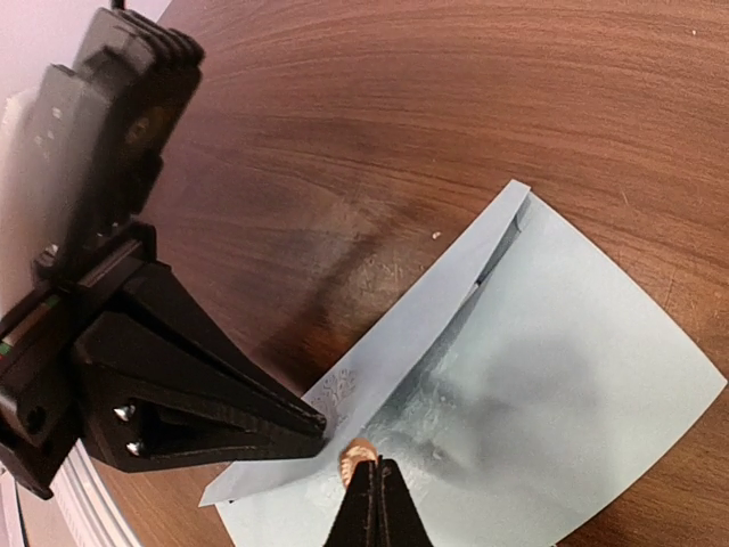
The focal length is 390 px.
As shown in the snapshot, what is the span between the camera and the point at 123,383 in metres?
0.085

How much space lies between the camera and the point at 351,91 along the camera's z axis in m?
0.202

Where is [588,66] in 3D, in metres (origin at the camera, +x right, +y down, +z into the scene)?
(0.097, -0.090, 0.135)

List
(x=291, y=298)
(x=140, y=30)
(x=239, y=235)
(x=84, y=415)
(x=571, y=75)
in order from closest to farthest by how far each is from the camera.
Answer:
(x=140, y=30), (x=84, y=415), (x=571, y=75), (x=291, y=298), (x=239, y=235)

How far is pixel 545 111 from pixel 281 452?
16.6 centimetres

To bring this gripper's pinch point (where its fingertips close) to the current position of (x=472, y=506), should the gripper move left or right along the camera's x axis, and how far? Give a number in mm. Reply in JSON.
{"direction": "right", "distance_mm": 35}

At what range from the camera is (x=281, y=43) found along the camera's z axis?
0.257 metres

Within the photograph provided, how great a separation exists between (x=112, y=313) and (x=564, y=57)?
0.664ft

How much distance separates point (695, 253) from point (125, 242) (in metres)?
0.207

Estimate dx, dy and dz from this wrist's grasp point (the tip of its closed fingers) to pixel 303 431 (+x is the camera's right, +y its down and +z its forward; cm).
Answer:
(-2.2, -0.5, 2.0)

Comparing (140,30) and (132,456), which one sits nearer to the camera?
(140,30)

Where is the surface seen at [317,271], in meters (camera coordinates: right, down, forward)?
(-0.025, 0.000, 0.180)

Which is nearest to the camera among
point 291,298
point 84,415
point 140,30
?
point 140,30

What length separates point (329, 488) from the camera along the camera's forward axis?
0.146 m

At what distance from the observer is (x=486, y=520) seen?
114mm

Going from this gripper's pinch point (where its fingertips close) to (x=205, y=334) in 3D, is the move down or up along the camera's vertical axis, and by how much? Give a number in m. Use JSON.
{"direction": "up", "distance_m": 0.035}

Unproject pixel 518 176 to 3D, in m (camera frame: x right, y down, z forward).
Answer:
(0.059, -0.038, 0.142)

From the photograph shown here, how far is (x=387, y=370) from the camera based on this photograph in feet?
0.458

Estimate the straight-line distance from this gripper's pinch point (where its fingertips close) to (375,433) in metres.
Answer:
0.053

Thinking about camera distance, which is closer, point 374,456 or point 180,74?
point 180,74

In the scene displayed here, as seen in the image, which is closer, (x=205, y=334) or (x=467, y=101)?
(x=205, y=334)

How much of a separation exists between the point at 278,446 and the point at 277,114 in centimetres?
19.8

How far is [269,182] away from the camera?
0.215 metres

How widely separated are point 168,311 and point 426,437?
3.95 inches

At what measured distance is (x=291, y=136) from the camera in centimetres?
21.7

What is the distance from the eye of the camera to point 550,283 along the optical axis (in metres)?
0.127

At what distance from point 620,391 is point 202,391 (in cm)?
13.0
